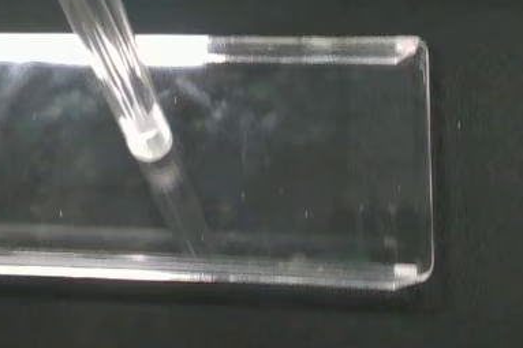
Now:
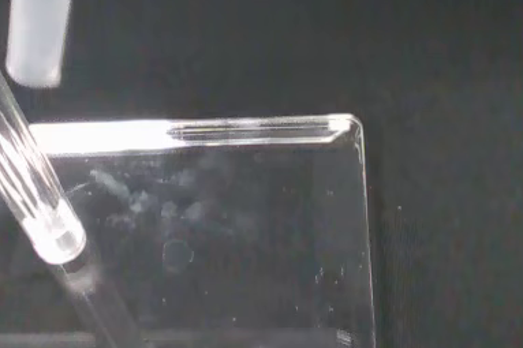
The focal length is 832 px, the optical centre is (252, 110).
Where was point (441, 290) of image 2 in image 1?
[494, 199]
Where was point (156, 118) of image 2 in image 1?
[234, 33]
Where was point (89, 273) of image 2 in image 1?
[171, 171]
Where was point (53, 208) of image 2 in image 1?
[148, 111]
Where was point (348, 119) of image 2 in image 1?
[415, 42]
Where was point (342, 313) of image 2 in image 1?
[403, 214]
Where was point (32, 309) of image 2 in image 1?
[125, 198]
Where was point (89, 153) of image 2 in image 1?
[170, 66]
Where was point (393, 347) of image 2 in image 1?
[448, 247]
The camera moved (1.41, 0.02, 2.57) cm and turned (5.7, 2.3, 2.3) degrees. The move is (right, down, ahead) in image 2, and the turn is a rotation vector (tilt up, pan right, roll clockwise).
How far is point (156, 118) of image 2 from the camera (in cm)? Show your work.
In image 1: (234, 33)
Lens distortion: small
Corrected for the turn = (234, 33) rotated by (-5.7, -2.3, -2.3) degrees = (199, 117)
Disparity in x = 199 - 156 = 43 px
Pixels from centre = 199 - 252 = -53 px
Depth = (focal length × move right - pixels from centre × move ahead) / disparity = (832 × 1.41 - (-53) × 2.57) / 43 = (1173.12 - (-136.21)) / 43 = 1309.33 / 43 = 30.4 cm
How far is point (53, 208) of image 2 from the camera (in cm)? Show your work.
In image 1: (148, 111)
Lens distortion: small
Corrected for the turn = (148, 111) rotated by (-5.7, -2.3, -2.3) degrees = (115, 199)
Disparity in x = 115 - 53 = 62 px
Pixels from centre = 115 - 252 = -137 px
Depth = (focal length × move right - pixels from centre × move ahead) / disparity = (832 × 1.41 - (-137) × 2.57) / 62 = (1173.12 - (-352.09)) / 62 = 1525.21 / 62 = 24.6 cm
